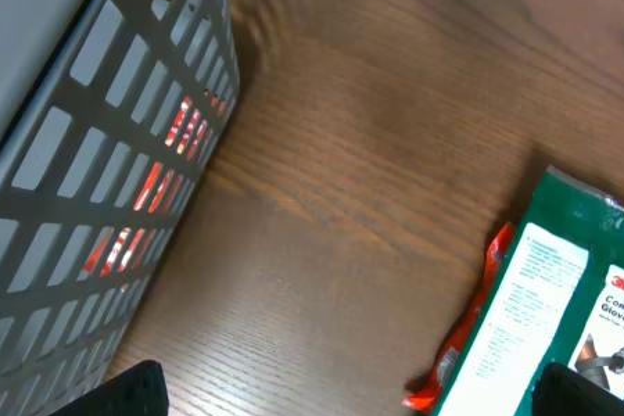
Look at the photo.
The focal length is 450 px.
fingertip approach offset of the grey lattice basket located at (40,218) (centimeters) = 6.4
offset from gripper axis to the grey lattice basket (centimeters; use signs: + is right and down) = -10.1, -0.9
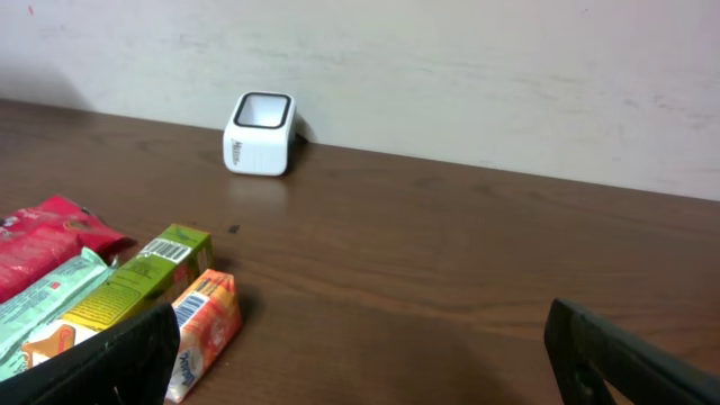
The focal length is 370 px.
fingertip approach offset of the orange carton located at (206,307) (centimeters) = 11.6
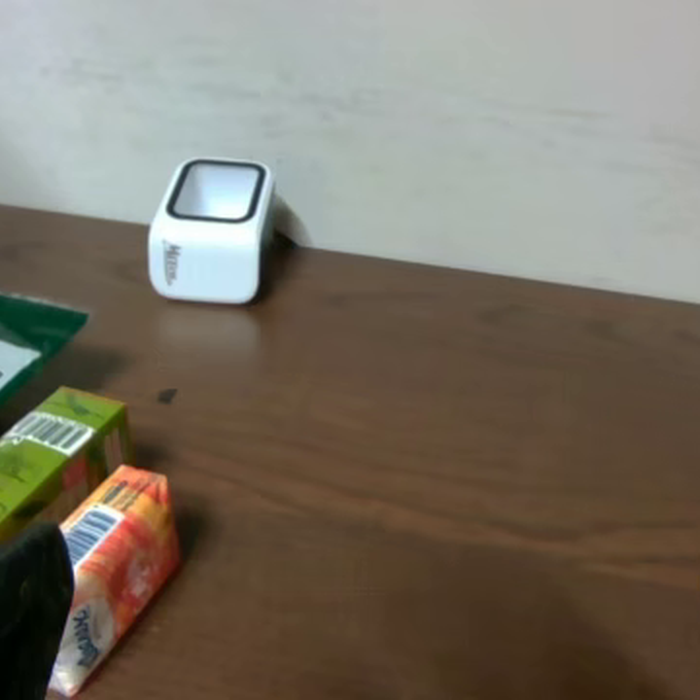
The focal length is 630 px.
fingertip approach offset of the white scanner (centimeters) = 40.5
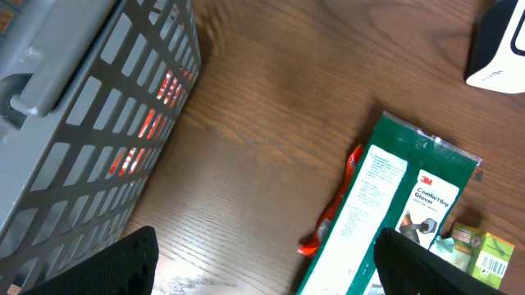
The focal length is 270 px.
fingertip approach offset of the grey basket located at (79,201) (centimeters) = 7.1
